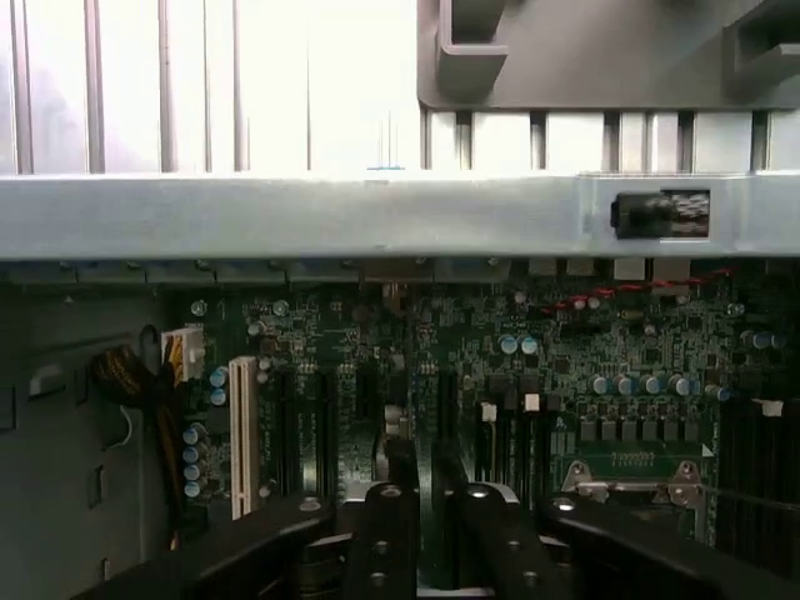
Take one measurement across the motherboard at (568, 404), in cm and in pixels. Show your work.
Real span ≈ 30.0 cm
Opposite edges: (185, 419), (779, 396)
Span in the image = √((779 − 185)² + (419 − 396)²) = 594 px
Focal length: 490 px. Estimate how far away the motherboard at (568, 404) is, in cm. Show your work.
Distance = focal length × real span / span in the image = 490 × 30.0 / 594 = 24.7 cm
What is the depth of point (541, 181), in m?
0.096
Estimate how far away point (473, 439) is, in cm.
24.8
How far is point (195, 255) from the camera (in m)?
0.098
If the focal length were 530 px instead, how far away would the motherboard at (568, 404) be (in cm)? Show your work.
Distance = focal length × real span / span in the image = 530 × 30.0 / 594 = 26.8 cm
